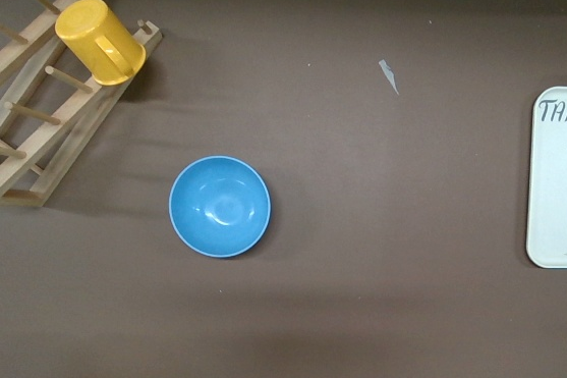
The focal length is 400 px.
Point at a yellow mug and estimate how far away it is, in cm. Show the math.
Location: (87, 25)
Endpoints: (79, 58), (122, 23)
Size in pixels = sqrt((122 - 79)**2 + (58 - 23)**2) = 55 px
True size ~ 6.5 cm
Distance from the camera = focal length * true size / size in pixels = 400 * 6.5 / 55 = 47.3 cm
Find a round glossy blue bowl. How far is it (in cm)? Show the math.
Location: (220, 204)
Endpoints: (169, 206), (270, 206)
Size in pixels = 270 - 169 = 101 px
True size ~ 13.4 cm
Distance from the camera = focal length * true size / size in pixels = 400 * 13.4 / 101 = 53.1 cm
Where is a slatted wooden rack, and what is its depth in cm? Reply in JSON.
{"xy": [35, 48], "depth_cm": 51.5}
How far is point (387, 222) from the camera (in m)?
0.583
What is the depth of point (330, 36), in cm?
56.1
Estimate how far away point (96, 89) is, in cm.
50.8
